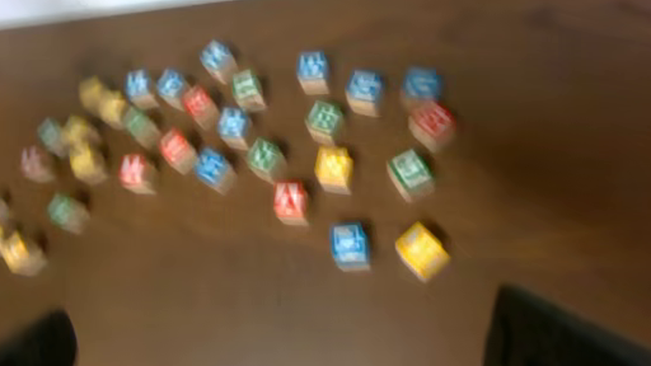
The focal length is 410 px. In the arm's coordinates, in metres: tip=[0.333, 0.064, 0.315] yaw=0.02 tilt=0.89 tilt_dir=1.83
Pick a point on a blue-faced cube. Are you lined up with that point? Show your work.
Blue-faced cube: pixel (347, 237)
Spot straight below the gripper: (371, 358)
Error right in the picture ≈ -0.010 m
Error up in the picture ≈ 0.106 m
Picture right, in the arm's axes = (cos(yaw), sin(yaw)) = (cos(0.02), sin(0.02)) = (1.000, 0.020)
Picture up, in the arm's axes = (-sin(yaw), cos(yaw)) = (-0.020, 1.000)
Move = error right * picture right + error up * picture up = -0.010 * (1.000, 0.020) + 0.106 * (-0.020, 1.000) = (-0.012, 0.106) m
New position = tip + move = (0.333, 0.064) + (-0.012, 0.106) = (0.321, 0.170) m
Length of the move = sqrt((-0.012)^2 + 0.106^2) = 0.107 m
Lined up (within 0.02 m)? 0.107 >= 0.02, so no
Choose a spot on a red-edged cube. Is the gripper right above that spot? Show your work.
Red-edged cube: pixel (291, 195)
Spot straight below the gripper: (371, 358)
Error right in the picture ≈ -0.063 m
Error up in the picture ≈ 0.154 m
Picture right, in the arm's axes = (cos(yaw), sin(yaw)) = (cos(0.02), sin(0.02)) = (1.000, 0.020)
Picture up, in the arm's axes = (-sin(yaw), cos(yaw)) = (-0.020, 1.000)
Move = error right * picture right + error up * picture up = -0.063 * (1.000, 0.020) + 0.154 * (-0.020, 1.000) = (-0.066, 0.153) m
New position = tip + move = (0.333, 0.064) + (-0.066, 0.153) = (0.267, 0.217) m
Length of the move = sqrt((-0.066)^2 + 0.153^2) = 0.167 m
Lined up (within 0.02 m)? 0.167 >= 0.02, so no
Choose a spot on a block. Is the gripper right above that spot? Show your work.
Block: pixel (418, 247)
Spot straight below the gripper: (371, 358)
Error right in the picture ≈ 0.053 m
Error up in the picture ≈ 0.092 m
Picture right, in the arm's axes = (cos(yaw), sin(yaw)) = (cos(0.02), sin(0.02)) = (1.000, 0.020)
Picture up, in the arm's axes = (-sin(yaw), cos(yaw)) = (-0.020, 1.000)
Move = error right * picture right + error up * picture up = 0.053 * (1.000, 0.020) + 0.092 * (-0.020, 1.000) = (0.051, 0.093) m
New position = tip + move = (0.333, 0.064) + (0.051, 0.093) = (0.384, 0.157) m
Length of the move = sqrt(0.051^2 + 0.093^2) = 0.106 m
Lined up (within 0.02 m)? 0.106 >= 0.02, so no
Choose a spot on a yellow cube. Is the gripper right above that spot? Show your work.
Yellow cube: pixel (333, 162)
Spot straight below the gripper: (371, 358)
Error right in the picture ≈ -0.017 m
Error up in the picture ≈ 0.185 m
Picture right, in the arm's axes = (cos(yaw), sin(yaw)) = (cos(0.02), sin(0.02)) = (1.000, 0.020)
Picture up, in the arm's axes = (-sin(yaw), cos(yaw)) = (-0.020, 1.000)
Move = error right * picture right + error up * picture up = -0.017 * (1.000, 0.020) + 0.185 * (-0.020, 1.000) = (-0.021, 0.185) m
New position = tip + move = (0.333, 0.064) + (-0.021, 0.185) = (0.312, 0.249) m
Length of the move = sqrt((-0.021)^2 + 0.185^2) = 0.186 m
Lined up (within 0.02 m)? 0.186 >= 0.02, so no
